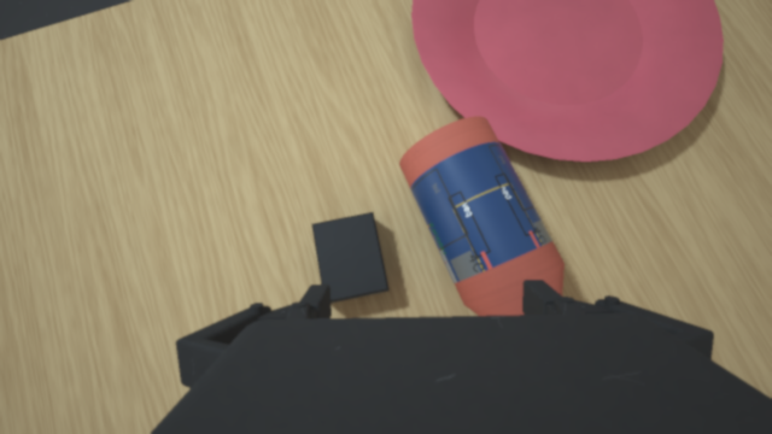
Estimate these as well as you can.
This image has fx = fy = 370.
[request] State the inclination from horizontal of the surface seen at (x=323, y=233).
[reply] roughly 0 deg
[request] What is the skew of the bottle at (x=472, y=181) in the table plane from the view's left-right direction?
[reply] roughly 67 deg
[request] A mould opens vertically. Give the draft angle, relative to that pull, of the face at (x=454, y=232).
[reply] roughly 41 deg
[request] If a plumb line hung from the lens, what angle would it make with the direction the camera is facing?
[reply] roughly 13 deg
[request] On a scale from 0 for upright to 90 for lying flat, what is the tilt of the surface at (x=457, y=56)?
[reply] roughly 76 deg
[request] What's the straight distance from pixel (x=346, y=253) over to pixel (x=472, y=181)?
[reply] roughly 3 in
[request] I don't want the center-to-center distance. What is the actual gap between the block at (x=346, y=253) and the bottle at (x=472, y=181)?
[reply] roughly 1 in
